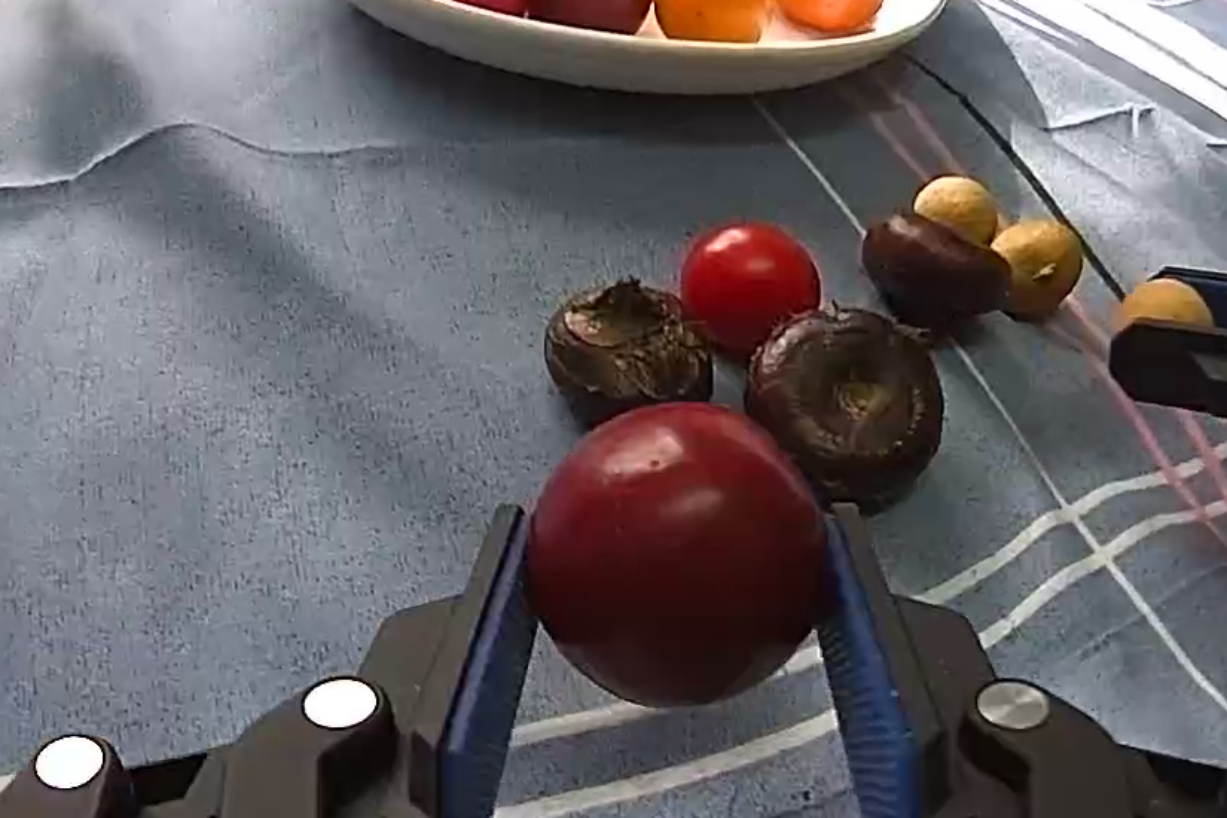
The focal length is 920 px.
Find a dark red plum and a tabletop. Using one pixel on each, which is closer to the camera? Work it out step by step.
Dark red plum: at (674, 549), depth ~ 9.9 cm
Tabletop: at (87, 283), depth ~ 19.0 cm
Comparison: 9.9 < 19.0
Closer to the camera: dark red plum
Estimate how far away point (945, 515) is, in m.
0.19
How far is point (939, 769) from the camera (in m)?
0.07
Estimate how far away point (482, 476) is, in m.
0.18
